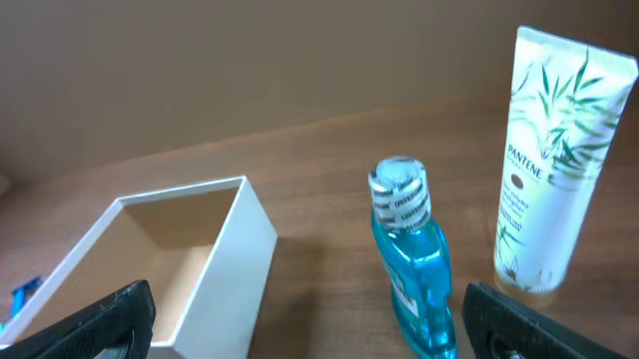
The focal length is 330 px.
Prompt: The blue mouthwash bottle's position minus the fingertip position, in camera axes x right, y down, z forward, units of inches: what is it?
Response: (2.0, -0.2, 3.5)

Prompt: quick one: x, y, z of the white Pantene tube from the camera in inches? axes x right, y down, z forward.
Response: (5.0, -1.9, 6.2)

